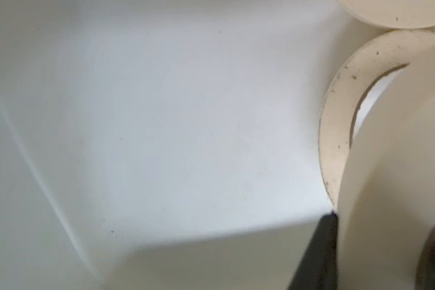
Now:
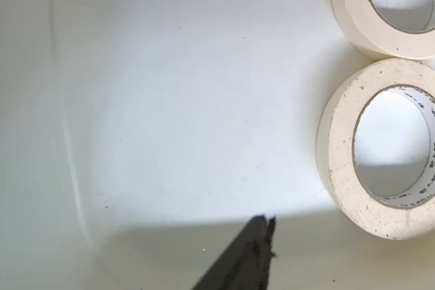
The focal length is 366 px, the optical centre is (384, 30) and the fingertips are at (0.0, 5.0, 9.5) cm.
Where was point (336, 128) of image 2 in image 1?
[327, 132]
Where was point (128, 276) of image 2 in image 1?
out of view
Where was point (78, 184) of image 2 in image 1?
[66, 217]
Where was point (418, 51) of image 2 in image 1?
[427, 16]
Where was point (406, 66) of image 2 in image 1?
[411, 39]
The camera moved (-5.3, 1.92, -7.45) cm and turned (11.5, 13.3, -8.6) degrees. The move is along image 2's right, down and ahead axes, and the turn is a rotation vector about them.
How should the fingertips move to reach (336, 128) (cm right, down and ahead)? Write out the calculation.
Same point in image 1: (327, 132)
Lens distortion: small
Without the rotation = (327, 132) rotated by (-11.5, -13.3, 8.6) degrees = (202, 210)
Shift in x = 202 - 336 = -134 px
Pixels from centre = 202 - 384 = -182 px
Depth = (focal length * move right - pixels from centre * move ahead) / shift = (366 * (-5.3) - (-182) * (-7.45)) / (-134) = (-1939.8 - 1355.9) / (-134) = -3295.7 / (-134) = 24.6 cm
Right of the camera ~ -3.2 cm
Down from the camera ~ 6.2 cm
Offset = (right, down, depth) - fingertips = (-3.2, 6.2, 24.6) - (0.0, 5.0, 9.5) = (-3.2, 1.2, 15.1) cm
If I closed now, would that point be between the fingertips? no
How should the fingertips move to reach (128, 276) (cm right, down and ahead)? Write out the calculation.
Same point in image 1: out of view, so can't triangulate
Depth by eye ~ 21.5 cm
Right of the camera ~ -15.1 cm
Down from the camera ~ 13.6 cm
Offset = (right, down, depth) - fingertips = (-15.1, 13.6, 21.5) - (0.0, 5.0, 9.5) = (-15.1, 8.6, 12.0) cm
If I closed now, would that point be between the fingertips? no
